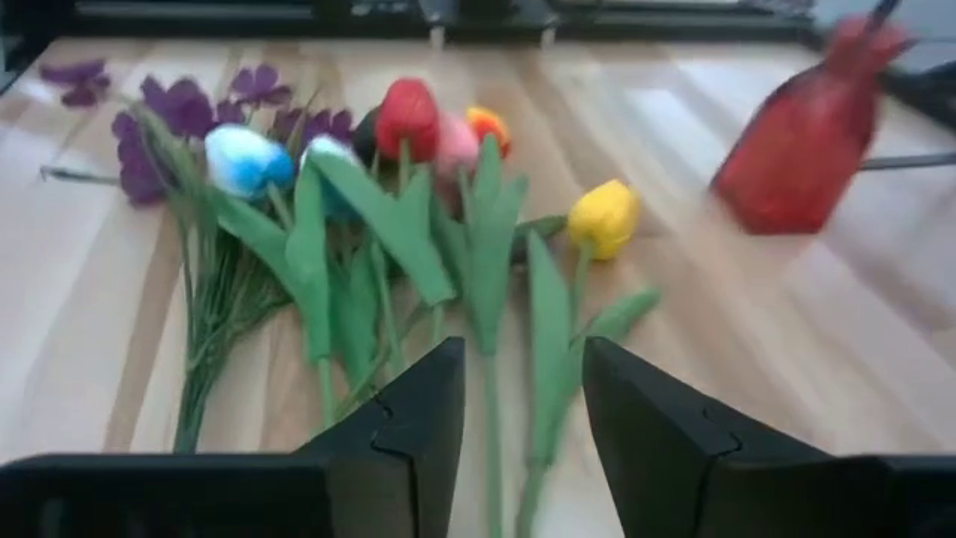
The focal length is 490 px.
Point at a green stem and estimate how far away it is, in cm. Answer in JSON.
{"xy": [493, 419], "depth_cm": 18.9}
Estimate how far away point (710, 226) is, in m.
0.29
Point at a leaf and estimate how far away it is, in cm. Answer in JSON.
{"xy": [548, 289], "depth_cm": 22.1}
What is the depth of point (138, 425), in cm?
17.4
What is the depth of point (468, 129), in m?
0.28
